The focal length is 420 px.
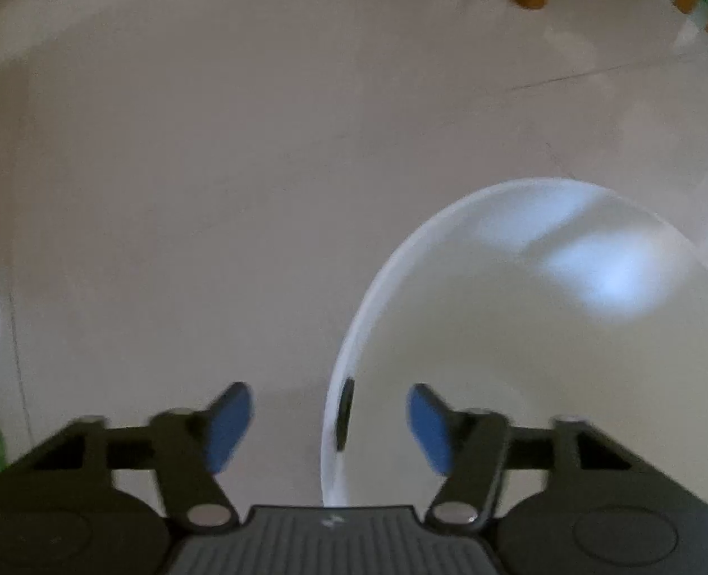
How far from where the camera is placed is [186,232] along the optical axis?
0.486m

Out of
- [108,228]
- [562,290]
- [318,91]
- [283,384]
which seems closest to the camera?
[562,290]

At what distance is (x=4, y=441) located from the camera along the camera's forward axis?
37.5 cm

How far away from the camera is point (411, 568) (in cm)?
4.9

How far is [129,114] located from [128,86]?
0.264 feet

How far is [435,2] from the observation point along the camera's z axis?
2.225ft

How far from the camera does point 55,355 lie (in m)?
0.422

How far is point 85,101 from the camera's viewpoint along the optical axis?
1.917ft

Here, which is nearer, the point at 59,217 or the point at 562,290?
the point at 562,290

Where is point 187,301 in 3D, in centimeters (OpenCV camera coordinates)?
(-18.8, 1.6, 45.3)

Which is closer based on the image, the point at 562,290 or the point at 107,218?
the point at 562,290

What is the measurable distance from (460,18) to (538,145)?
1.069 feet

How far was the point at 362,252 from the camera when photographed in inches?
18.86

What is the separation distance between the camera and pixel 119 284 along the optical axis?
45.9 cm

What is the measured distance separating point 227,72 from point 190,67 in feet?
0.244

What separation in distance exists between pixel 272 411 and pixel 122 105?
0.547 meters

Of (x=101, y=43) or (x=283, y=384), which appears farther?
(x=101, y=43)

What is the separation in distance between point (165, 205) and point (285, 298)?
0.210 m

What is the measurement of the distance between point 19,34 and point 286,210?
3.439 feet

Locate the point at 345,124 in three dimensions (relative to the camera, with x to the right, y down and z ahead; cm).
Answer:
(-1.0, -22.2, 54.8)

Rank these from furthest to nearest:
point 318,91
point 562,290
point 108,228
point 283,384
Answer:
point 318,91 → point 108,228 → point 283,384 → point 562,290

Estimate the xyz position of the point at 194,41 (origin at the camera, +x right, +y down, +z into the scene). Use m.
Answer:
(-0.282, -0.448, 0.630)

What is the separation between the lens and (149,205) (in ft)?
1.640
